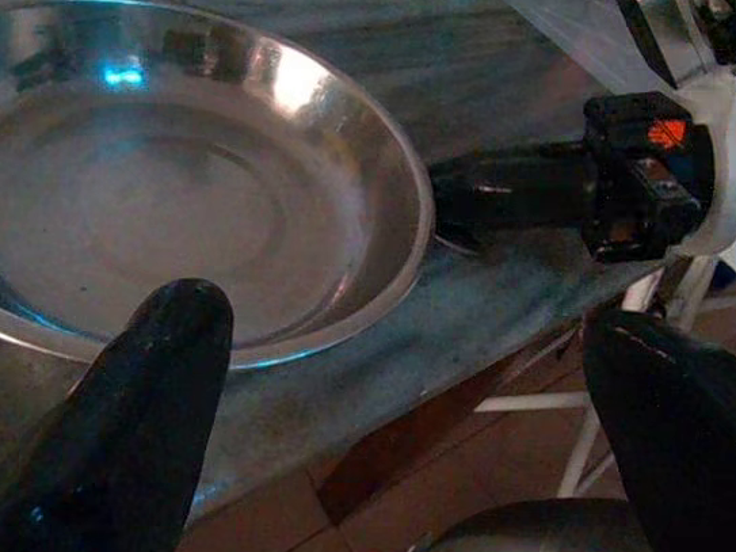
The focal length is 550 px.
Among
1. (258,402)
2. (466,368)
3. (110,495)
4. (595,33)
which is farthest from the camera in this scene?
(595,33)

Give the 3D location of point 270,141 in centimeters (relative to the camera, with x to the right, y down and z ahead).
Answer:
(-3.9, -5.3, 21.9)

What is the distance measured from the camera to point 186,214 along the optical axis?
7.43 inches

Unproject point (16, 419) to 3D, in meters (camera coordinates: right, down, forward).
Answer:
(-0.084, 0.034, 0.130)

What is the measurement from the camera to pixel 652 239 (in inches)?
7.06

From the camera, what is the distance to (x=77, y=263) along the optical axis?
0.163m

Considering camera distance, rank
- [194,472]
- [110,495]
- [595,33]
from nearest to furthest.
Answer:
1. [110,495]
2. [194,472]
3. [595,33]

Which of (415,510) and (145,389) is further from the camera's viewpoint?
(415,510)

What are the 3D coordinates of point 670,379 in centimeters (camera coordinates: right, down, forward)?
(4.2, 1.4, 7.6)

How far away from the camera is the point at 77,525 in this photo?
0.179 ft

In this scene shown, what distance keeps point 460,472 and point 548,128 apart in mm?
762

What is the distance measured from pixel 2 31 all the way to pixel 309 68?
10.5 centimetres

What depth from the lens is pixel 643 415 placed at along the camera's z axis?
0.081 metres

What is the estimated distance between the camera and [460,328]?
0.652 ft

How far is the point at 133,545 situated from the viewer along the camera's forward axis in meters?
0.063

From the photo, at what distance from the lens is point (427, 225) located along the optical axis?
7.30 inches

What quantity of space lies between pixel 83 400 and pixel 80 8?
0.179 meters

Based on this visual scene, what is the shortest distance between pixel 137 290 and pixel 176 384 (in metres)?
0.100

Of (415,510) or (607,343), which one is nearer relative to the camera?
(607,343)

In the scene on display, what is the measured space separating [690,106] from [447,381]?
5.18 inches

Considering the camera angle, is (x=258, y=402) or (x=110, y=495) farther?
(x=258, y=402)

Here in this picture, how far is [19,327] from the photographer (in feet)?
0.378

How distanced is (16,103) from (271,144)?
0.086 meters
